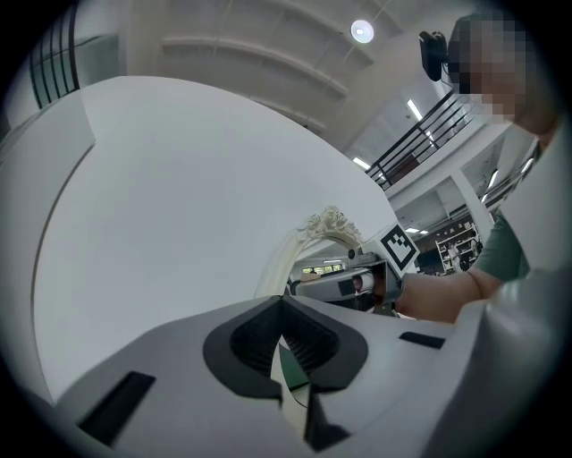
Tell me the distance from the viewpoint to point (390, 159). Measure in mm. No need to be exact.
2711mm

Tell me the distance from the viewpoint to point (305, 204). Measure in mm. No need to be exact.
458mm

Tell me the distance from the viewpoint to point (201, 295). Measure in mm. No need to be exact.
232mm

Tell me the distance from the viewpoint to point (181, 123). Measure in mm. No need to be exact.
397mm

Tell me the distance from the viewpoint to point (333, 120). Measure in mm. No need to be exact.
3672mm

